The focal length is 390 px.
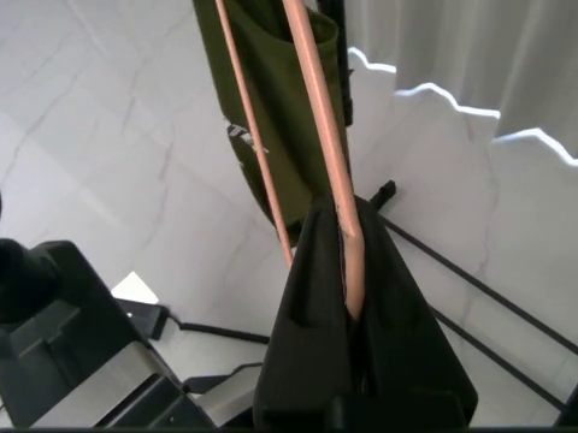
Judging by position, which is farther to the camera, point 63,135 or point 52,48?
point 52,48

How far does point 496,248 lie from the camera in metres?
1.118

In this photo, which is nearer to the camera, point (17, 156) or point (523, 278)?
point (523, 278)

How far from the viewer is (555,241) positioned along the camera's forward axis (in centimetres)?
109.0

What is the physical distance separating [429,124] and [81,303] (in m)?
1.273

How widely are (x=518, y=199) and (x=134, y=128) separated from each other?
4.935ft

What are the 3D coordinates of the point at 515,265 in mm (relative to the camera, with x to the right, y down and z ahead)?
(650, 140, 1081)

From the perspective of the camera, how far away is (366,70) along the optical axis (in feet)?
5.279

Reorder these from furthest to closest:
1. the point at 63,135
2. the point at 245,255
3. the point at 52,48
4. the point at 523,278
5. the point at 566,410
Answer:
the point at 52,48
the point at 63,135
the point at 245,255
the point at 523,278
the point at 566,410

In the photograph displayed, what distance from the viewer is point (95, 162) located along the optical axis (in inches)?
63.41

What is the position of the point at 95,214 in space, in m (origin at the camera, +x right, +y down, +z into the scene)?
(-0.710, -0.006, 1.459)

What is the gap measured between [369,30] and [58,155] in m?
1.376

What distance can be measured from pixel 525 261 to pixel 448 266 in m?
0.215

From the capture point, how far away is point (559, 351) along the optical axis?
0.947 meters

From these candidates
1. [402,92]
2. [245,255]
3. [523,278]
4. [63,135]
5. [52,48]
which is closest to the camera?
[523,278]

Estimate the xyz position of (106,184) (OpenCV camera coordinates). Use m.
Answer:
(-0.706, -0.123, 1.537)

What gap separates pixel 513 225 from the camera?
1.141 meters

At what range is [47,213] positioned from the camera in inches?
59.08

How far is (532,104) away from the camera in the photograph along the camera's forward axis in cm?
116.8

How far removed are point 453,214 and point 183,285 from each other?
0.879m

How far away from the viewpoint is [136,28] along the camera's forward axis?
2.137 meters

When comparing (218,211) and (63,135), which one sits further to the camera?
(63,135)

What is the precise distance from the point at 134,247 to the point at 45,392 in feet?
3.131
